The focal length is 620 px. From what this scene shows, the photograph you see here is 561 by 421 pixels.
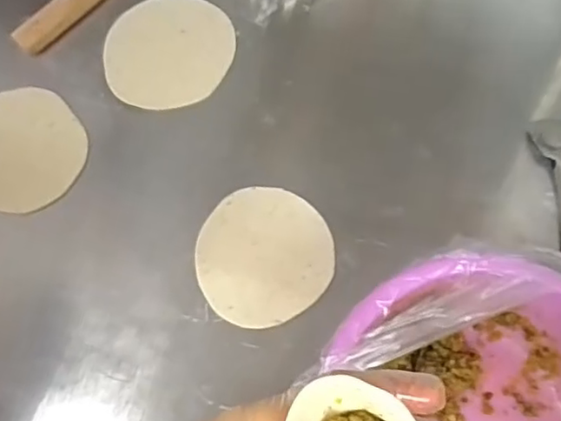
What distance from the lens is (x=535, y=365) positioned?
56.7 cm

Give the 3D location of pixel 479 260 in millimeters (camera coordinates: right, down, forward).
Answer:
(162, 41, 497)

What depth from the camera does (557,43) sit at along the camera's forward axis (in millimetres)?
907

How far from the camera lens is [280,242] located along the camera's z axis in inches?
24.41

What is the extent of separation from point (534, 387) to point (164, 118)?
452 mm

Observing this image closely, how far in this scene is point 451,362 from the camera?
1.791ft

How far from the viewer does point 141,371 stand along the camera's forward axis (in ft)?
1.922

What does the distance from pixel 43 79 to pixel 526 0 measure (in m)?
0.640

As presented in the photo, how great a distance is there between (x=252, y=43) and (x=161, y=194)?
19.5cm

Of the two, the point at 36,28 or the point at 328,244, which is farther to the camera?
the point at 36,28

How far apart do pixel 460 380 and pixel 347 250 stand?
6.42 inches

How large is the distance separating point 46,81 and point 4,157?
9.2cm

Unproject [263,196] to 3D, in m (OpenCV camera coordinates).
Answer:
(-0.016, -0.013, 0.628)

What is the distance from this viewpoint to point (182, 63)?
0.681m

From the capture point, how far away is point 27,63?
0.688 metres

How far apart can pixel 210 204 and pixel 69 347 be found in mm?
193

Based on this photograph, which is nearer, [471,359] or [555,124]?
[471,359]

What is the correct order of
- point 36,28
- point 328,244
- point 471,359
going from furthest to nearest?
1. point 36,28
2. point 328,244
3. point 471,359

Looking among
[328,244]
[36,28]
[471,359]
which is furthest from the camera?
[36,28]

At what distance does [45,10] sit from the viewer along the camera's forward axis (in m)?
0.686

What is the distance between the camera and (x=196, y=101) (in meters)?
0.671

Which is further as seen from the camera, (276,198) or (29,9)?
(29,9)

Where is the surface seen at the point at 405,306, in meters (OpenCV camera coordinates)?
(0.101, 0.078, 0.496)
